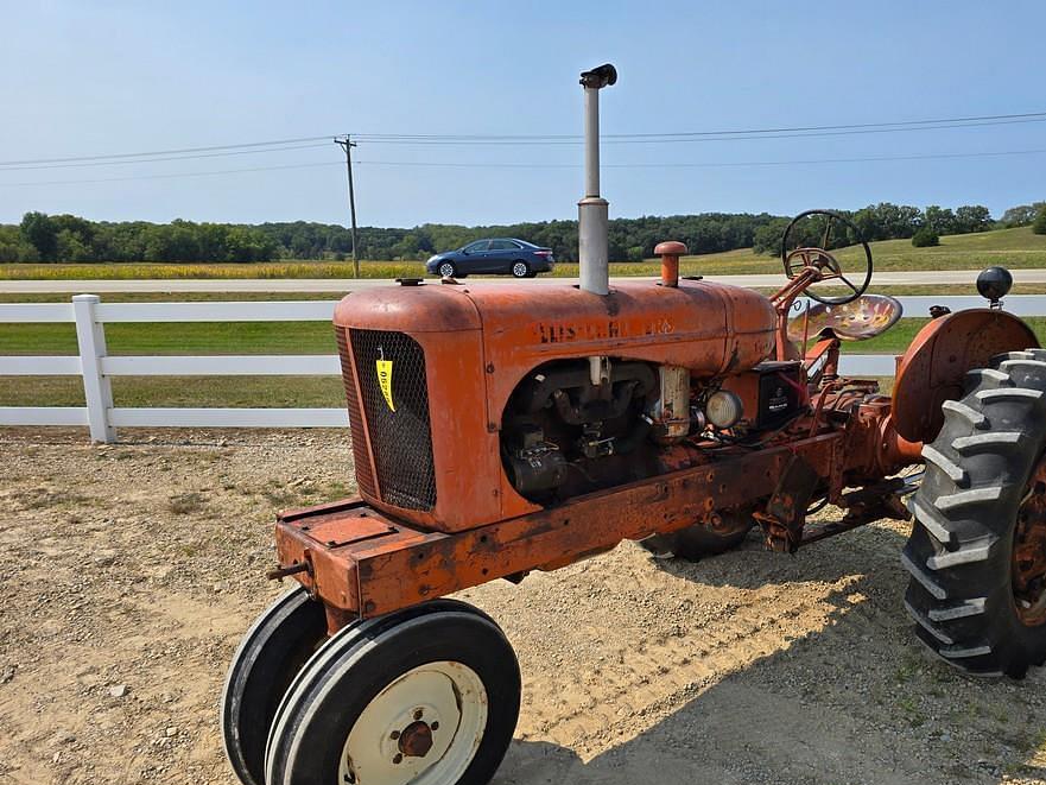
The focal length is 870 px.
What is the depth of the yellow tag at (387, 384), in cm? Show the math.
Endpoints: (388, 359), (390, 411)
Physical size ≈ 16.5 cm
Apparent size = sqrt((390 - 388)^2 + (411 - 359)^2) = 52 px
Depth = focal length * physical size / apparent size = 870 * 16.5 / 52 = 276.1 cm
